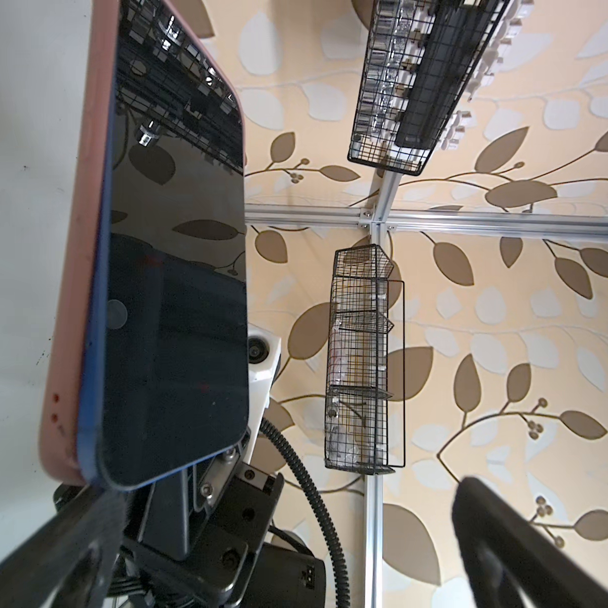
Q: Do you know how far the fingertips are from the phone at pixel <146, 408> in cm?
A: 4.5 centimetres
